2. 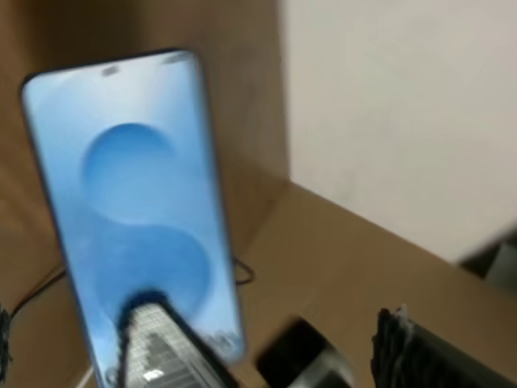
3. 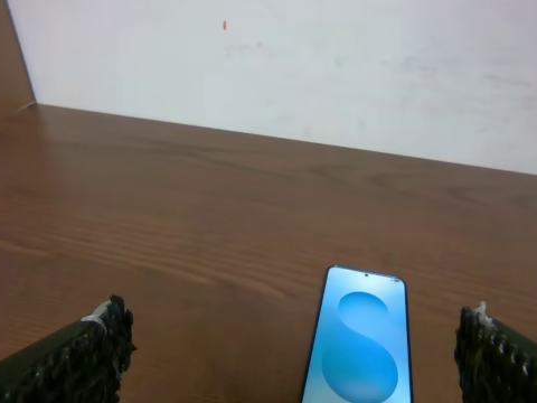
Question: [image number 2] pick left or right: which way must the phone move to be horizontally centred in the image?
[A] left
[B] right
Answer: B

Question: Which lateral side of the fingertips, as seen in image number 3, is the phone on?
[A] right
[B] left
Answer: A

